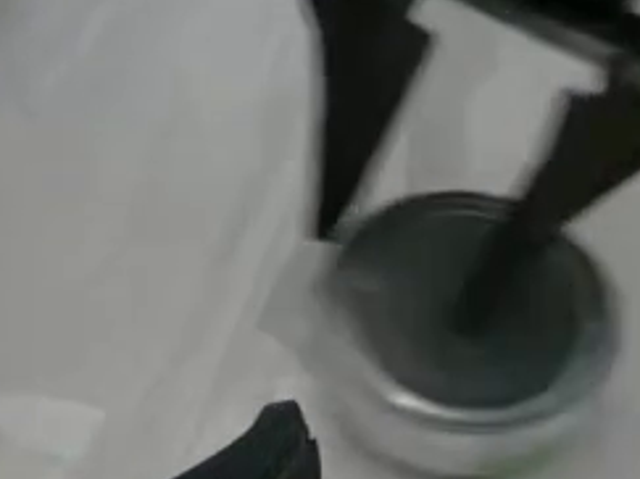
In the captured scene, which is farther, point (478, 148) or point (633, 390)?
point (478, 148)

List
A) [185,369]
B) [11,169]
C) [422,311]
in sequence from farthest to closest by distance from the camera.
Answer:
[11,169] > [185,369] > [422,311]

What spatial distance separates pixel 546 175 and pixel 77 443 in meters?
0.153

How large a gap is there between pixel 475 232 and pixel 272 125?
0.122m

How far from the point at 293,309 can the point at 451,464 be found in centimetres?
8.1

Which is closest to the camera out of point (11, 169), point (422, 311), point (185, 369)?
point (422, 311)

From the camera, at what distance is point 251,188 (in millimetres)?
325

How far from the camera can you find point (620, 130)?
19.9cm

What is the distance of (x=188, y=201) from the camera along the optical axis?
321mm

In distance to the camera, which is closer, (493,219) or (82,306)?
(493,219)

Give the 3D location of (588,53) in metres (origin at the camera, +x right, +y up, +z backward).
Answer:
(0.066, 0.046, -0.205)

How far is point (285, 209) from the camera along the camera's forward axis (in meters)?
0.318

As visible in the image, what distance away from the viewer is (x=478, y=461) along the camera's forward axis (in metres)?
0.230

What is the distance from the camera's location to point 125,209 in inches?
12.52

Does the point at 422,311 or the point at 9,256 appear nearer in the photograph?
the point at 422,311

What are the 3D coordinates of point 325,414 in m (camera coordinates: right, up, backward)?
(0.002, -0.054, -0.261)

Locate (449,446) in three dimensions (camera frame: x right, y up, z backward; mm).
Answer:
(35, -56, -225)

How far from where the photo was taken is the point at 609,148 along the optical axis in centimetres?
20.1

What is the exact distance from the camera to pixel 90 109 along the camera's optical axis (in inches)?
13.90

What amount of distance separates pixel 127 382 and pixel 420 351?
9.3 centimetres

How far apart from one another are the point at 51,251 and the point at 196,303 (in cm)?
5.4

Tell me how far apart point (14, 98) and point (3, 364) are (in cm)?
12.5

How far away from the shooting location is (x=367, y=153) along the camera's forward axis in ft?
0.848
